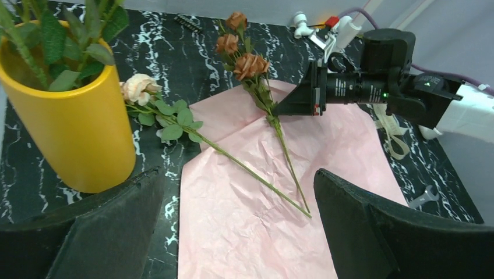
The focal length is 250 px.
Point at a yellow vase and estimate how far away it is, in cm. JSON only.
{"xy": [74, 120], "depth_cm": 23.3}
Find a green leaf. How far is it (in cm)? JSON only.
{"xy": [62, 84], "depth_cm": 20.1}
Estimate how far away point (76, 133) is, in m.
0.252
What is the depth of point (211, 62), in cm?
62.6
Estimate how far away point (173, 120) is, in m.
0.502
